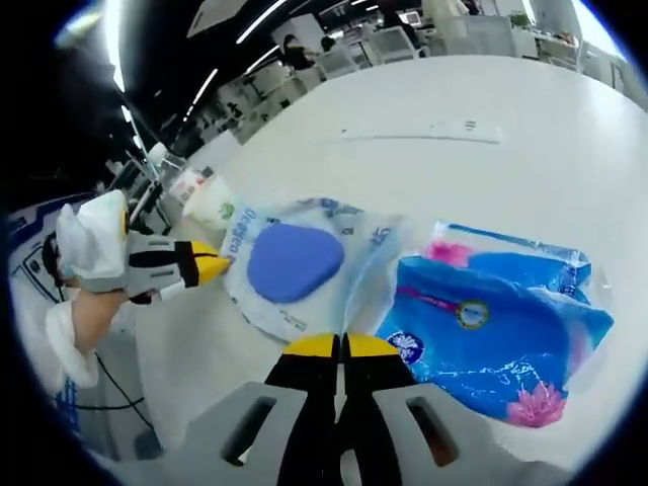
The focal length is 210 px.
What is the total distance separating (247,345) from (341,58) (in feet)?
9.666

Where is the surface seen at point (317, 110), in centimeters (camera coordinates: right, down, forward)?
(-5.0, -33.0, 49.5)

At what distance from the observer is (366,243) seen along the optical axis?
0.157m

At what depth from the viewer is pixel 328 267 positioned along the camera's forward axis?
0.160 metres

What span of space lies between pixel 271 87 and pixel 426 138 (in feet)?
16.708

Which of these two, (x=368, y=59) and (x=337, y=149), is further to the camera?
(x=368, y=59)

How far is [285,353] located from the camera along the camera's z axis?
8.5 centimetres

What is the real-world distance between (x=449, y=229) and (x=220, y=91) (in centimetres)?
551.9

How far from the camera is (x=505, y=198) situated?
0.131 m

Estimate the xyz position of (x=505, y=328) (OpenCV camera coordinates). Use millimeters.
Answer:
(87, 48, 77)

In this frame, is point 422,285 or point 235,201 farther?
point 235,201

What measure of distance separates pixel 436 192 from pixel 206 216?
24.3 centimetres

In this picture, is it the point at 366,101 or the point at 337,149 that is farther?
the point at 366,101

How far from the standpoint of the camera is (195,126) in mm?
3639

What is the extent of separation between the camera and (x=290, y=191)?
0.921 ft

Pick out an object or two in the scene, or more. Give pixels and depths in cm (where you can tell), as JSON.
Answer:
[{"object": "table", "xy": [567, 132]}, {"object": "blue tissue pack", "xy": [496, 324], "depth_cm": 8.1}, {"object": "bag", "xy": [365, 243], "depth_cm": 15.7}]

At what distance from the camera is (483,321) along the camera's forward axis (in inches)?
3.40

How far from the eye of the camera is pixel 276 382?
0.065 metres
